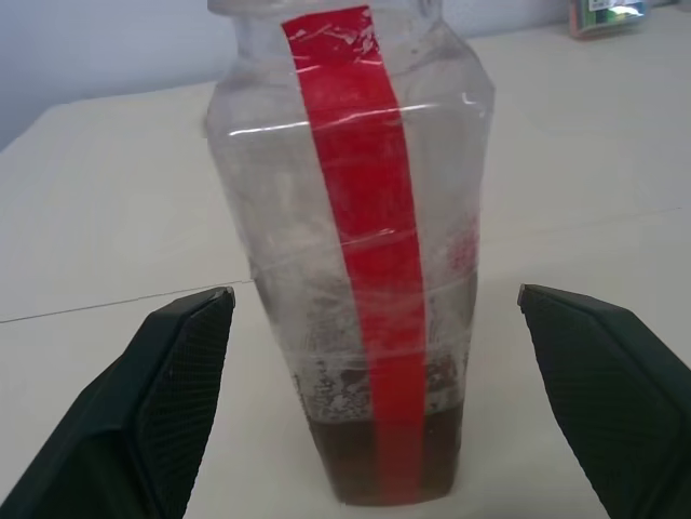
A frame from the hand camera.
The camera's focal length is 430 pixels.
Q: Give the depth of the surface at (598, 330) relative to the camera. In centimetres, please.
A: 7.2 cm
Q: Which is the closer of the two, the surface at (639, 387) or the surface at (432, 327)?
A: the surface at (639, 387)
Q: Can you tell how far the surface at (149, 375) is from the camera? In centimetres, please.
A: 6.3 cm
